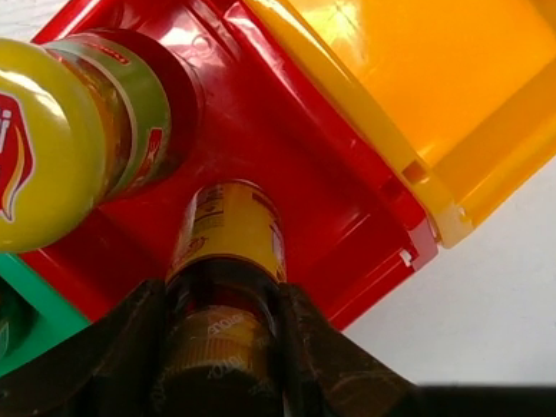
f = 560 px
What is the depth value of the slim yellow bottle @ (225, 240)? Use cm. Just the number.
16
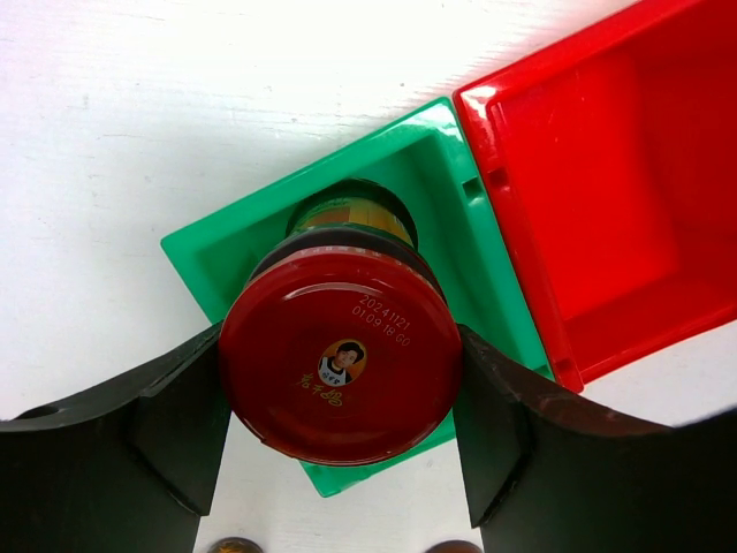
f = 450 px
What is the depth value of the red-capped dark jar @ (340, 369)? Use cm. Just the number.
12
